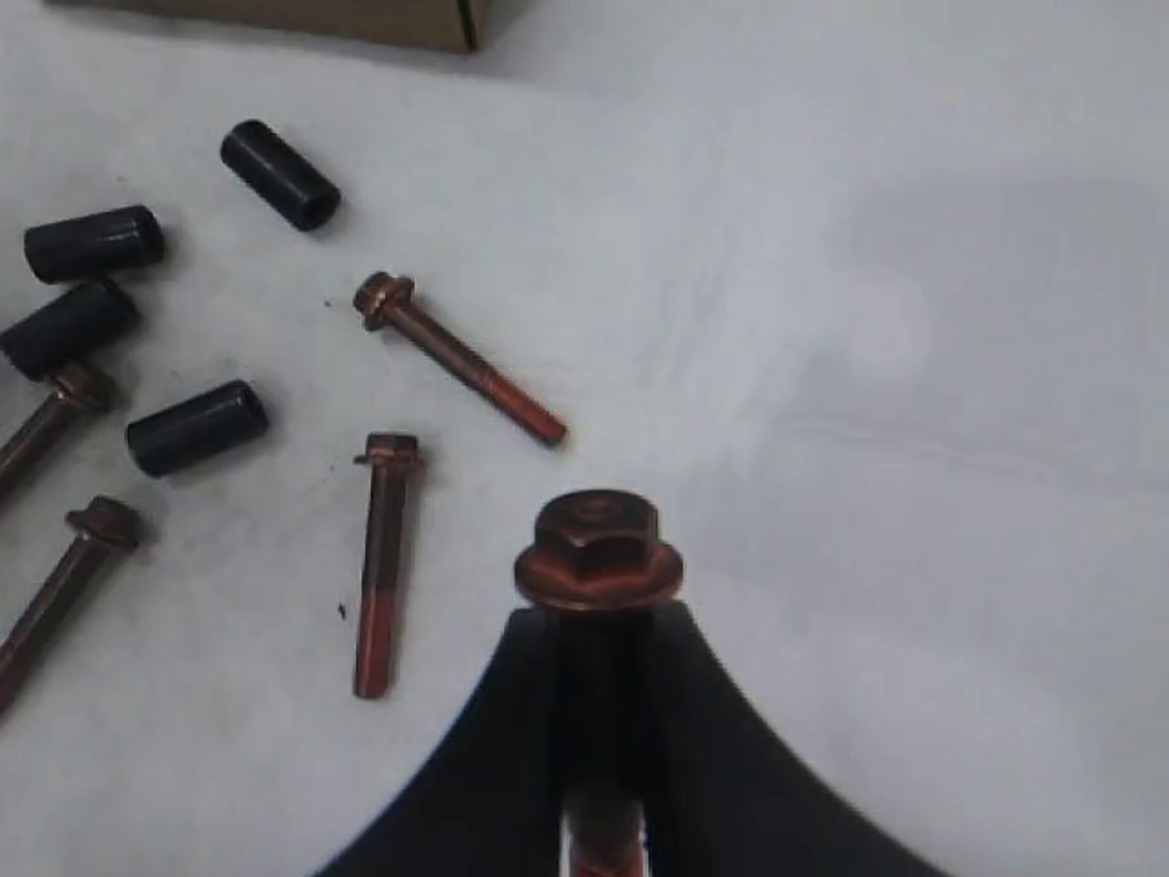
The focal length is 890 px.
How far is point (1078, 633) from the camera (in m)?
0.246
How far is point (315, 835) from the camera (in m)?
0.241
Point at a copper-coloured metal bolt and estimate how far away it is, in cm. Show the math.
Location: (391, 455)
Edges: (388, 433), (388, 687)
Apparent size = 687 - 433 = 254 px
Real size ≈ 7.0 cm
Depth = focal length * real size / apparent size = 890 * 7.0 / 254 = 24.5 cm
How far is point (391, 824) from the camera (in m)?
0.073
